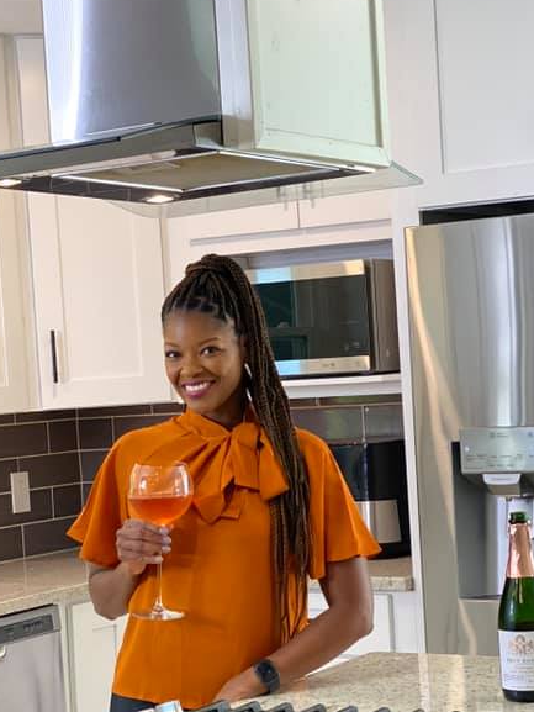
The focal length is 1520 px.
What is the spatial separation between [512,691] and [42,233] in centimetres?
252

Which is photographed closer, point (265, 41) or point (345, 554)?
point (265, 41)

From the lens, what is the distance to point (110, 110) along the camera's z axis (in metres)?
1.97

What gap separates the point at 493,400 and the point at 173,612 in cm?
151

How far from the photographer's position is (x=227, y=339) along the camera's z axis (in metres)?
2.51

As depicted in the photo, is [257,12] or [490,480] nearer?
[257,12]

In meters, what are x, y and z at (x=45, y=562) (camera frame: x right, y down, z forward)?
(-0.67, 0.62, 4.54)

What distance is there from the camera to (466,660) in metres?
2.51

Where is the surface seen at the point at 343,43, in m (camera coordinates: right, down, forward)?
(0.10, -0.43, 2.10)

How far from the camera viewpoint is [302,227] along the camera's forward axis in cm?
409

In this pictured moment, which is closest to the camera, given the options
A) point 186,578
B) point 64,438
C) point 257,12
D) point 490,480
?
point 257,12

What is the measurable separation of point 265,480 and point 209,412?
184 millimetres

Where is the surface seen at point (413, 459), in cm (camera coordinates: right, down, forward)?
(36, 25, 373)

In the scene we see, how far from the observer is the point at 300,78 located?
2.00 metres

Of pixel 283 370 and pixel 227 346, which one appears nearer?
pixel 227 346

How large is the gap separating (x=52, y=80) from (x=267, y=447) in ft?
2.37

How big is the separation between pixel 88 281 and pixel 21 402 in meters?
0.39

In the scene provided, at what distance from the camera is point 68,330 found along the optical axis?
432 centimetres

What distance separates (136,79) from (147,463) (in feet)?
2.44

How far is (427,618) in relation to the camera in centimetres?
369

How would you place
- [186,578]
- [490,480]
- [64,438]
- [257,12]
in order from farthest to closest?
[64,438], [490,480], [186,578], [257,12]

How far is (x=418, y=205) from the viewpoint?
12.4ft

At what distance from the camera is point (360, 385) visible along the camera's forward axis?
4003 millimetres
